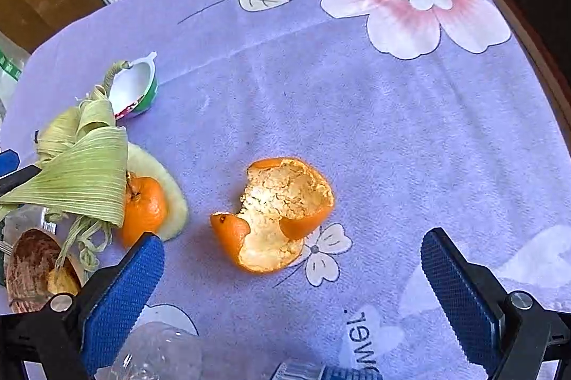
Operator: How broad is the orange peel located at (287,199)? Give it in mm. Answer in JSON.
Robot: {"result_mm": 38}
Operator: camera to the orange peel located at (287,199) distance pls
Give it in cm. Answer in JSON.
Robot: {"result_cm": 16.3}
